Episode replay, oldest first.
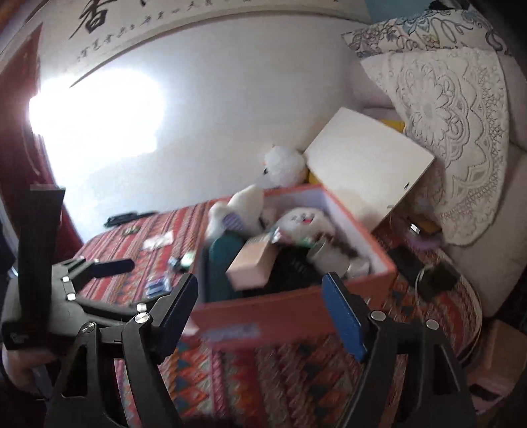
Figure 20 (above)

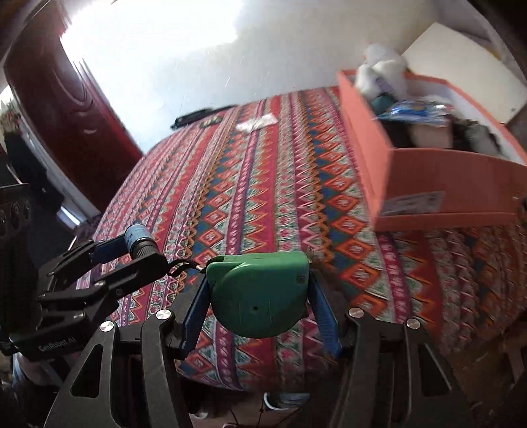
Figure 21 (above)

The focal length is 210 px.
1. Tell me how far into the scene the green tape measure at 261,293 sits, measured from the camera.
10.6 cm.
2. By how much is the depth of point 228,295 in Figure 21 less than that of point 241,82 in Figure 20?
63.5 cm.
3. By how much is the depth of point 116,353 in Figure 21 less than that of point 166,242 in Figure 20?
58.6 cm.
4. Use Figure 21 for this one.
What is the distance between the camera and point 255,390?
16.1 cm.
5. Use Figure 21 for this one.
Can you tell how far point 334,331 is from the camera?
6.6 cm.
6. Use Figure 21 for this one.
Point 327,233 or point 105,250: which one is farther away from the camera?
Point 327,233.
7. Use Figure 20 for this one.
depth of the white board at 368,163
58.5 cm.
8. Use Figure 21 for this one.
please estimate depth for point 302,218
29.2 cm.
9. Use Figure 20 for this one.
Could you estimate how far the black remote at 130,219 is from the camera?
89.4 cm.
